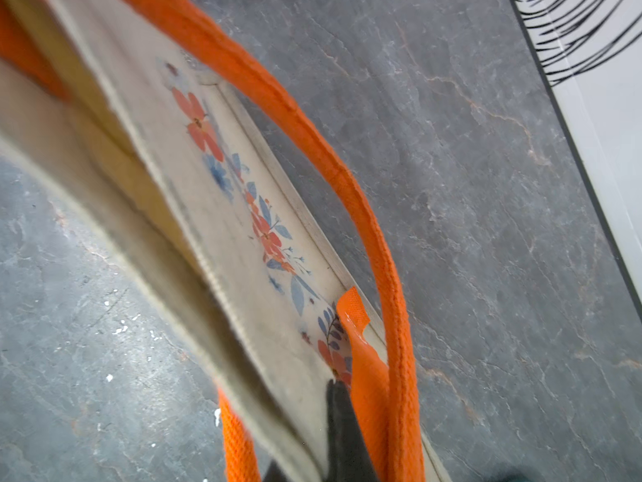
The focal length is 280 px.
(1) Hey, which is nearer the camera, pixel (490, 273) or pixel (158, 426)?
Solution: pixel (158, 426)
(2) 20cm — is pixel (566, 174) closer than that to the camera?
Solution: no
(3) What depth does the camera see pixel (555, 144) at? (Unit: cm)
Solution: 36.8cm
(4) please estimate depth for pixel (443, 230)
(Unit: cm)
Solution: 32.9cm
